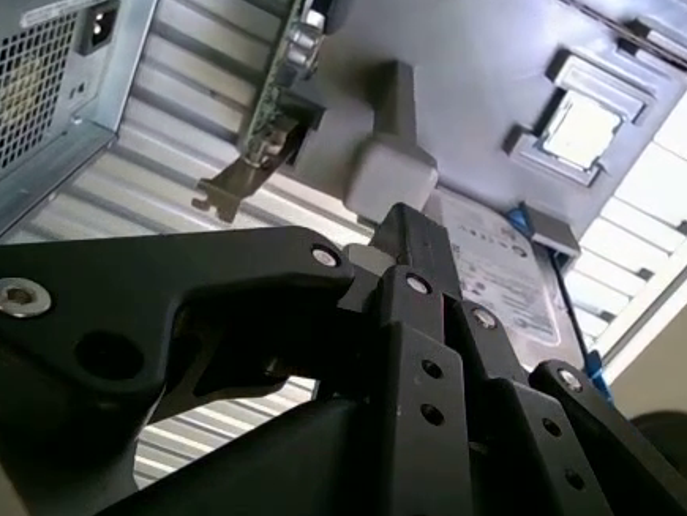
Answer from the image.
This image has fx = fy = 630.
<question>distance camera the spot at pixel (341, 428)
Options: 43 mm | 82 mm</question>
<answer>82 mm</answer>
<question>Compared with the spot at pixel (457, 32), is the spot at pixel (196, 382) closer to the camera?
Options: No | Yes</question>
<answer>Yes</answer>
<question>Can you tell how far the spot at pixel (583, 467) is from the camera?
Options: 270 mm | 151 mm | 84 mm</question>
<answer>84 mm</answer>
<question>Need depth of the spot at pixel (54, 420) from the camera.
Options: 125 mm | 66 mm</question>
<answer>66 mm</answer>
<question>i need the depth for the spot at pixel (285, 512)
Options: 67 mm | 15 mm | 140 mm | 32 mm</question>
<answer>67 mm</answer>
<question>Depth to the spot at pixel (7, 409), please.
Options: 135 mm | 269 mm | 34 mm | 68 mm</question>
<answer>68 mm</answer>
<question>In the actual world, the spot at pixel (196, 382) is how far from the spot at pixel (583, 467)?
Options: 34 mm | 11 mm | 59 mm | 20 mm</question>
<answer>59 mm</answer>
